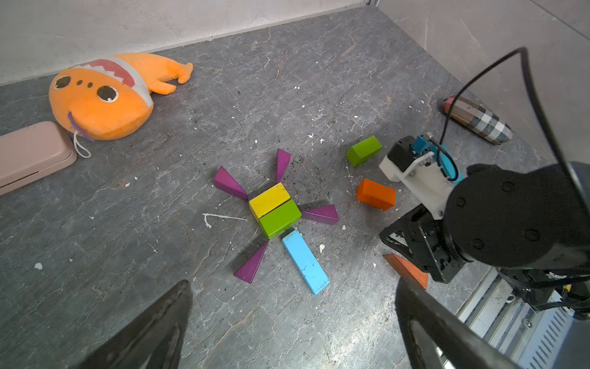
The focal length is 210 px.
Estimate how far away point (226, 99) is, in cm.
42.4
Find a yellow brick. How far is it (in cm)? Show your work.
Position in the image: (268, 199)
Opposite edges: (252, 211), (286, 190)
Size in the image = √((286 − 252)² + (211 − 190)²) = 40 px
True size ≈ 6.1 cm
Distance = focal length × true size ÷ size in the image = 210 × 6.1 ÷ 40 = 32.0 cm
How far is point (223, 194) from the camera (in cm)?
33.9
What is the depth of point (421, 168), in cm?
24.1
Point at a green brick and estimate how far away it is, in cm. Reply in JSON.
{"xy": [280, 219], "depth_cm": 30.8}
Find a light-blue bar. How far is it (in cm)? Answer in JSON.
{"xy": [304, 260], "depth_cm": 30.3}
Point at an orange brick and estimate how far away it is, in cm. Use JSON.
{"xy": [376, 194], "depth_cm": 35.4}
